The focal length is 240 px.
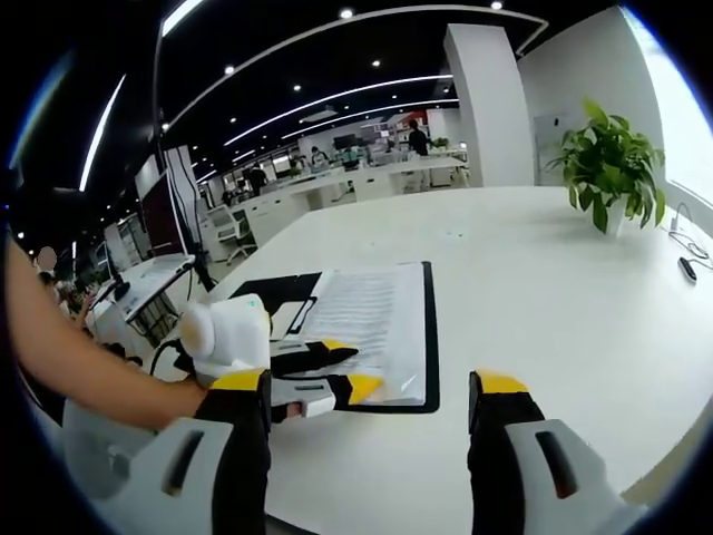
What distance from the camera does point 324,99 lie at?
13.263 feet

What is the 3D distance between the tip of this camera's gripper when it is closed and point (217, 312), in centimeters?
11.6

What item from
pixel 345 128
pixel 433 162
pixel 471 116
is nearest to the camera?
pixel 471 116

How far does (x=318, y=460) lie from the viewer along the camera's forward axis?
0.579ft

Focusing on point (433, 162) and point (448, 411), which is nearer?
point (448, 411)

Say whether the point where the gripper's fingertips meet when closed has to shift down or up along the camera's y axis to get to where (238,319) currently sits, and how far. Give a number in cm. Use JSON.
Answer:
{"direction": "up", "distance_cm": 2.9}

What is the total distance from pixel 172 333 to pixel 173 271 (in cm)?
16.4

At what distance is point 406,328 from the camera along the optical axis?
30.9 centimetres

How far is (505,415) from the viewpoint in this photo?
3.39 inches

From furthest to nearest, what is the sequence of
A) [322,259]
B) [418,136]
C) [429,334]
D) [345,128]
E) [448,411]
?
[345,128] > [418,136] > [322,259] > [429,334] > [448,411]

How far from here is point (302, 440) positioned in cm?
19.9

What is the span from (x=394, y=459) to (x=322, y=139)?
6.746m

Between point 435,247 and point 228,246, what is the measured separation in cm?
328.9

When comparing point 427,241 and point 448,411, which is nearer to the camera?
point 448,411

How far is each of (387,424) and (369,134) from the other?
5.337 meters

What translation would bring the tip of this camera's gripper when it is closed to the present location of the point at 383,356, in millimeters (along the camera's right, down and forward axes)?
(18, 40, 149)

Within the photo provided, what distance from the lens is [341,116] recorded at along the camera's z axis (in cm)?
525.8

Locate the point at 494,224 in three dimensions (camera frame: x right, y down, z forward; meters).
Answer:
(0.353, -0.133, 0.572)

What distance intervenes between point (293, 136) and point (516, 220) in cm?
617.5

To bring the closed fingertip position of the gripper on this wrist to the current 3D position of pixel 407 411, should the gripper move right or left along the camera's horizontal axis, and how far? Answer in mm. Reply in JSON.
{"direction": "right", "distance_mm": 39}

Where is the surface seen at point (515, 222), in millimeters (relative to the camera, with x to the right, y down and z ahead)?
(423, -144, 561)

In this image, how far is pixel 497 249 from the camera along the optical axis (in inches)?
17.89

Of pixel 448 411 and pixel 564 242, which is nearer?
pixel 448 411

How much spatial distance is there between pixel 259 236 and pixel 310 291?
8.584 feet

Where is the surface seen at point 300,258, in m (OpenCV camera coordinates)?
(-0.188, -0.043, 0.654)

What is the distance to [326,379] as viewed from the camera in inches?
8.07

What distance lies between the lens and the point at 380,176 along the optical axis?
7.518 ft
